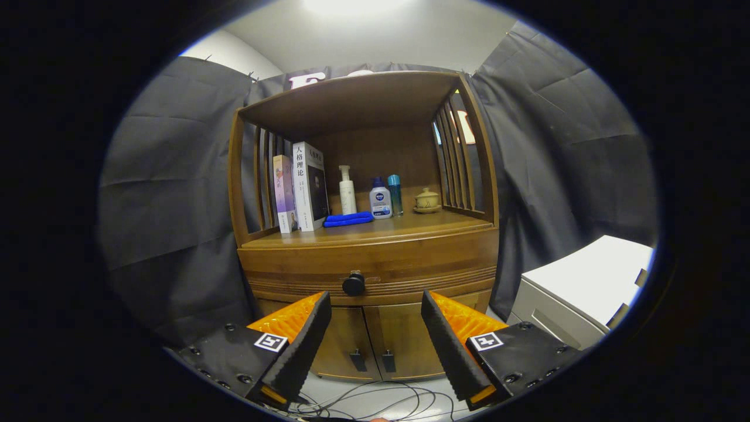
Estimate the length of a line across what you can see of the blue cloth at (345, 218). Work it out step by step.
Real size: about 13.1 cm
Edges: (325, 221), (372, 216)
Apparent size = sqrt((372 - 325)^2 + (221 - 216)^2) = 47 px
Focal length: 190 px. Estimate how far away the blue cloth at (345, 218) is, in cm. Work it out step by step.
Depth = focal length * real size / apparent size = 190 * 13.1 / 47 = 53.0 cm
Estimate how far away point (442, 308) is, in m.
0.109
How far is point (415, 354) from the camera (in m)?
0.347
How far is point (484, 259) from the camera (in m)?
0.312
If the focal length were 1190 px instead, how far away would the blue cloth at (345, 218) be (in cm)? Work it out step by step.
Depth = focal length * real size / apparent size = 1190 * 13.1 / 47 = 331.7 cm
